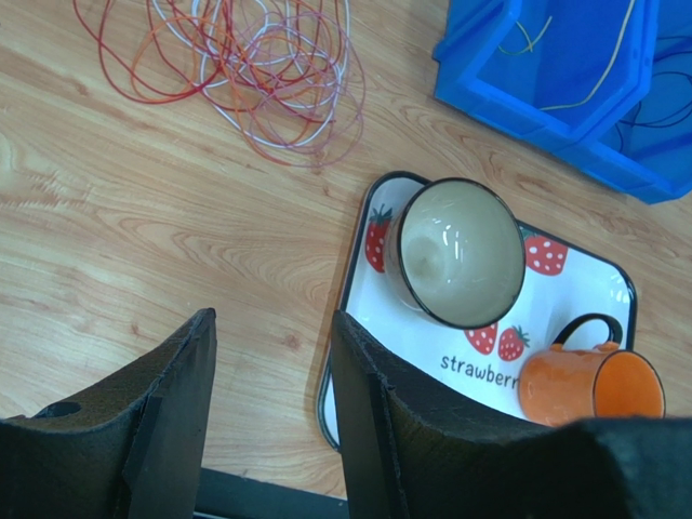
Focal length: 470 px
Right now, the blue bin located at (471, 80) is 38 cm from the gripper tips.
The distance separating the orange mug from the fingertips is 43 cm.
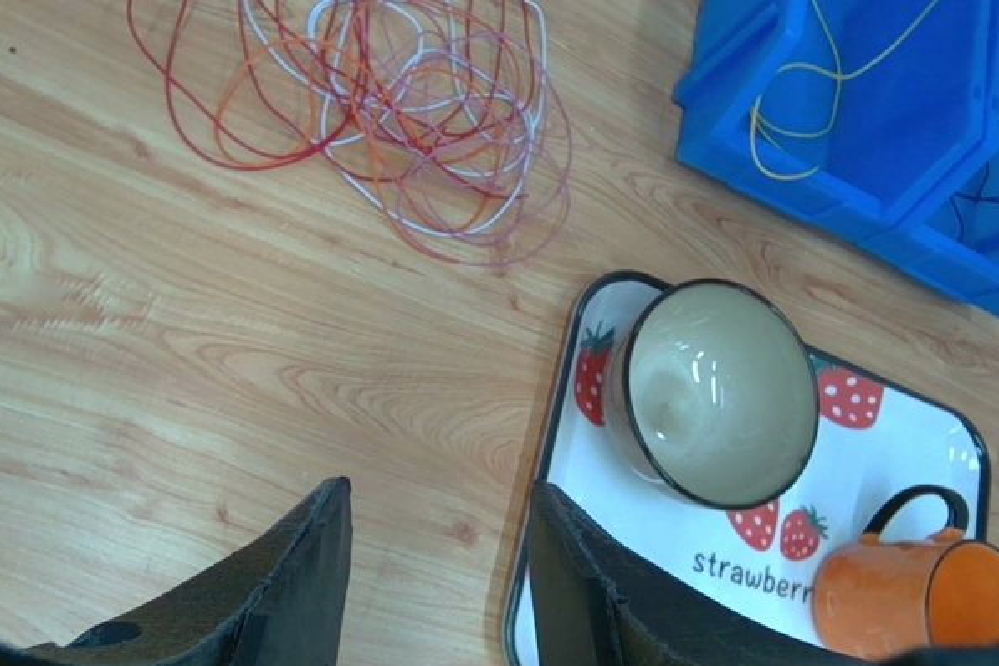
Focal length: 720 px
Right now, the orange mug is 38 cm from the gripper tips.
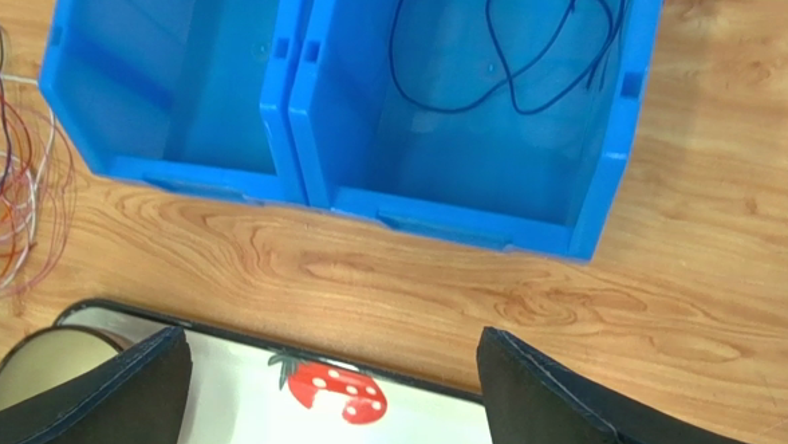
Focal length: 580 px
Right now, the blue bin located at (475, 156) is 24 cm from the gripper tips.
